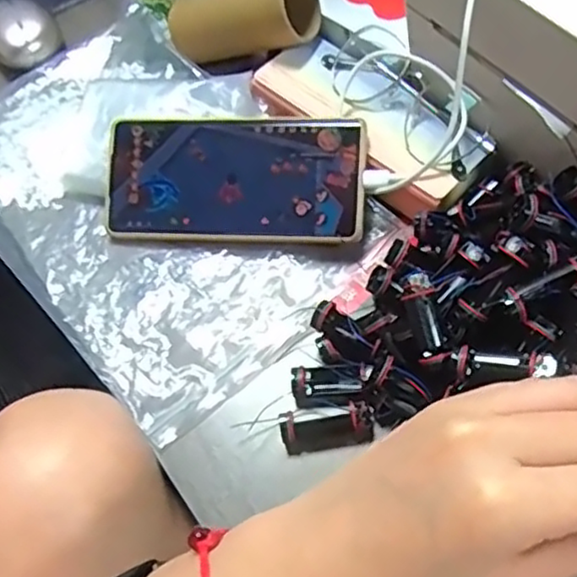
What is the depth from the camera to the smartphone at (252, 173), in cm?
41.3
